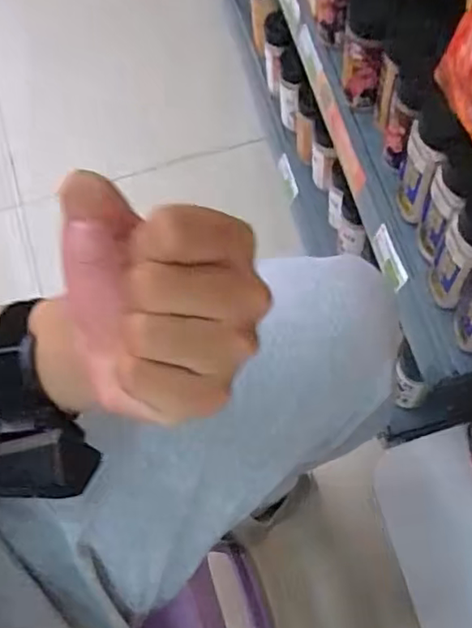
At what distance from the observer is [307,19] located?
84.5 cm

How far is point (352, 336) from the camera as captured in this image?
16.43 inches

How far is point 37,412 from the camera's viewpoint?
330 millimetres

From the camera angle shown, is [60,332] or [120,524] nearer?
[60,332]

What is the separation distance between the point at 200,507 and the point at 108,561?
0.241 ft

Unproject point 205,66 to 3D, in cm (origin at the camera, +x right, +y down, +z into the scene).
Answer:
(-5.8, -54.7, 148.1)

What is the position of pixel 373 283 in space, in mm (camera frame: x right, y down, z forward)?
(100, -21, 424)

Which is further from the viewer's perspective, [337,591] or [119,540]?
[337,591]

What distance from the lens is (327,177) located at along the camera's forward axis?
936 millimetres

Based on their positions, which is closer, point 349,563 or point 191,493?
point 191,493

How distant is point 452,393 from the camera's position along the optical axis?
77.2 cm

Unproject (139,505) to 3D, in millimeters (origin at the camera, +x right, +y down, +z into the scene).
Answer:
(-66, 132, 395)

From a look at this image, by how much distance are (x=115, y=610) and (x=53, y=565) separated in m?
0.06

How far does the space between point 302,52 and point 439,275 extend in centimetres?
43.3

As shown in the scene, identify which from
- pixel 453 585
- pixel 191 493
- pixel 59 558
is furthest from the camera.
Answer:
pixel 453 585

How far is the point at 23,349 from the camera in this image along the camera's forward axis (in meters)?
0.32

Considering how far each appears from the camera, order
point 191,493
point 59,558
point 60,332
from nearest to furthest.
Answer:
point 60,332 → point 59,558 → point 191,493

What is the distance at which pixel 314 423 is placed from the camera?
0.42m

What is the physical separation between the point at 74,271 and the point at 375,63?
55.3cm

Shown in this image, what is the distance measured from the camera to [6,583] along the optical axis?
0.37 m

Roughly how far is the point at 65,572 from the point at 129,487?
6.8 centimetres

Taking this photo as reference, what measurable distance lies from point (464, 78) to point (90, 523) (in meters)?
0.47

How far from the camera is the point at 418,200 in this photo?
2.171 feet
